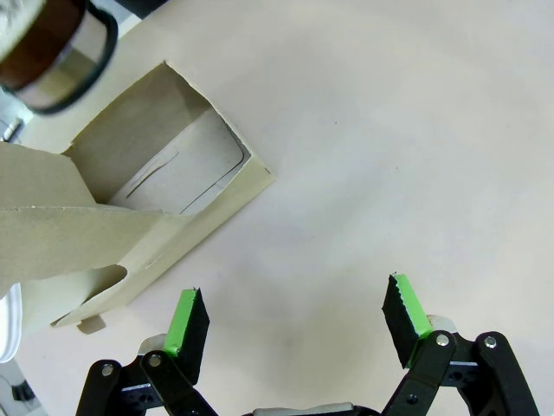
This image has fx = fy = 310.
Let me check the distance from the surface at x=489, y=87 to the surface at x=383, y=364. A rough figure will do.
Roughly 26 centimeters in a straight line.

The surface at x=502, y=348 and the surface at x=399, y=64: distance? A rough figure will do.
Just about 23 centimeters.

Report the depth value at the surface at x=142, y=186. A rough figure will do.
The surface at x=142, y=186 sits about 26 centimeters away.

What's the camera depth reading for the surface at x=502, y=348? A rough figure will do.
That's 8 centimeters.

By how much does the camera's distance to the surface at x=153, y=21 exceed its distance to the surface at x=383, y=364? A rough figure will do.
Around 5 centimeters deeper.

